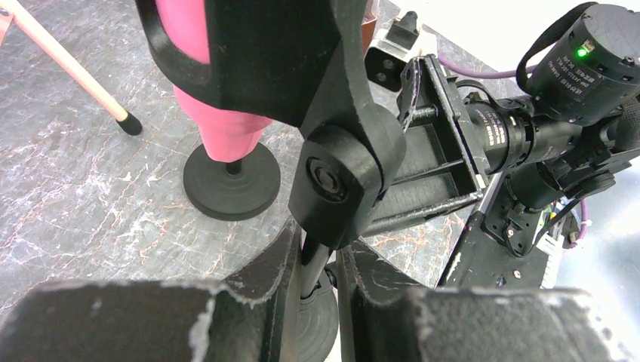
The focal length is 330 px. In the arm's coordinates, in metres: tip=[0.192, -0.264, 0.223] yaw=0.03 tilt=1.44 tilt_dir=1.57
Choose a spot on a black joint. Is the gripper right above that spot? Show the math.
Black joint: pixel (130, 124)
Where the gripper would land: (274, 309)
Error right in the image ≈ -0.179 m
Error up in the image ≈ 0.186 m
Image right, in the arm's axes = (cos(yaw), sin(yaw)) = (cos(0.03), sin(0.03)) = (1.000, 0.030)
Image up, in the arm's axes = (-sin(yaw), cos(yaw)) = (-0.030, 1.000)
Move = error right · image right + error up · image up = -0.179 · (1.000, 0.030) + 0.186 · (-0.030, 1.000) = (-0.185, 0.181) m
Target = tip + move = (0.192, -0.264) + (-0.185, 0.181) = (0.007, -0.083) m
Distance to move = √((-0.185)² + 0.181²) = 0.259 m
Lined up (within 0.02 m)? 0.259 ≥ 0.02, so no
